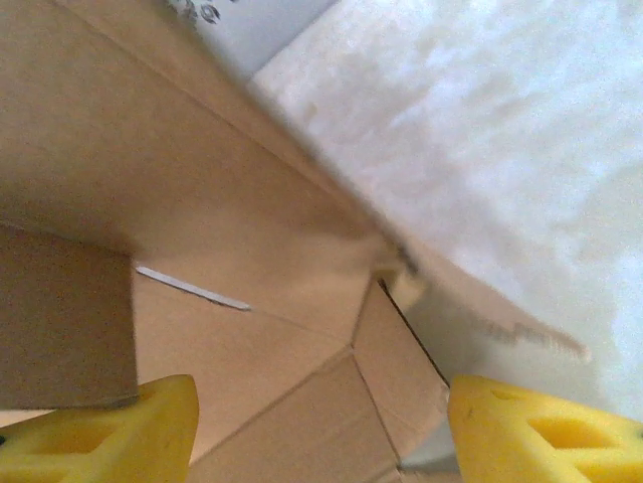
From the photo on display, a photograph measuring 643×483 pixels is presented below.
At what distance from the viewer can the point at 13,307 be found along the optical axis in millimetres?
73

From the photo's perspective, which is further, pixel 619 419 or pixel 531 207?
pixel 531 207

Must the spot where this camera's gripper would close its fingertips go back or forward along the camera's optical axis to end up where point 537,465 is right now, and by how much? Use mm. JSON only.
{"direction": "back", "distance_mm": 35}

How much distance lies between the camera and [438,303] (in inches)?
5.93

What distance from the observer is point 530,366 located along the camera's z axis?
0.405ft

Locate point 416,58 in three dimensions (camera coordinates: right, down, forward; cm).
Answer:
(4.9, -9.6, 20.2)

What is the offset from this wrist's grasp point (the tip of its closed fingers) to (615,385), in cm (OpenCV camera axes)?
(8.1, 0.4, 1.5)

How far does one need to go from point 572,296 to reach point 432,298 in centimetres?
4.7

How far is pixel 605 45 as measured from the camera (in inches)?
5.58

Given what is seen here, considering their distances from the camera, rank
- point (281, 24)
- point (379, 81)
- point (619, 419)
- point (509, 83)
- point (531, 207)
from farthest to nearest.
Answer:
point (281, 24) > point (379, 81) > point (509, 83) > point (531, 207) > point (619, 419)

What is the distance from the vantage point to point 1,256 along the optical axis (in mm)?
77

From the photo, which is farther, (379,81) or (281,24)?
(281,24)

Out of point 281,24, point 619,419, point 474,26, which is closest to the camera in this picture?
point 619,419

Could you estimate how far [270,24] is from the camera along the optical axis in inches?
12.40

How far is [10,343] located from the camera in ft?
0.226

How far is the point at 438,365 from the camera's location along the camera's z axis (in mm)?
142

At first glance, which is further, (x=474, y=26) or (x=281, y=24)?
(x=281, y=24)

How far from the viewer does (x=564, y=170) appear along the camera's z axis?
0.449 ft

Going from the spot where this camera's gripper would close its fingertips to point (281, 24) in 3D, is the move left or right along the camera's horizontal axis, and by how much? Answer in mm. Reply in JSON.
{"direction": "left", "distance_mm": 33}

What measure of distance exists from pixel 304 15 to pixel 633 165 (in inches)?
10.39

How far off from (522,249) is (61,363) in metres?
0.136

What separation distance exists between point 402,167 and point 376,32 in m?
0.100

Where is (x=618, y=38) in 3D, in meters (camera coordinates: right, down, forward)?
(0.106, -0.074, 0.140)

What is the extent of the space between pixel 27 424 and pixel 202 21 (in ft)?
1.059

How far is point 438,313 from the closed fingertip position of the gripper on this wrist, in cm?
7.2

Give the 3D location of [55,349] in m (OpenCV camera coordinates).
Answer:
(-0.050, 0.020, 0.074)

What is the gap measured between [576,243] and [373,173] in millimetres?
95
